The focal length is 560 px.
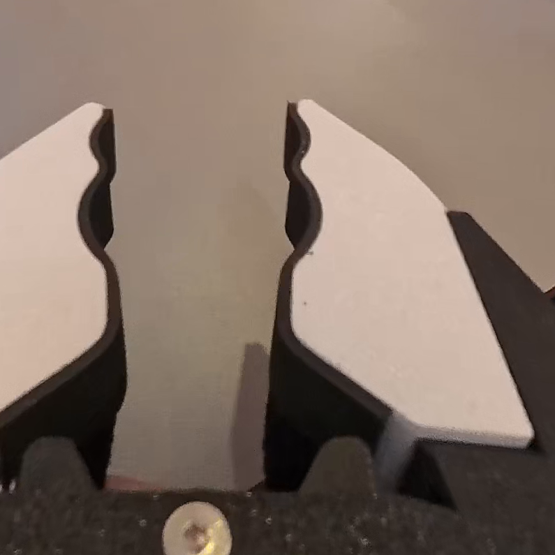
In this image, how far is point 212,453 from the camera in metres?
0.166

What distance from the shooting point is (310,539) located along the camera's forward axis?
56mm

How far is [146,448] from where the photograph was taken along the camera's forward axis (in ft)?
0.537

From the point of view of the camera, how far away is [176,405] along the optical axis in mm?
170

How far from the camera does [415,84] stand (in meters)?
0.252

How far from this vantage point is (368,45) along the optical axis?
26.1cm
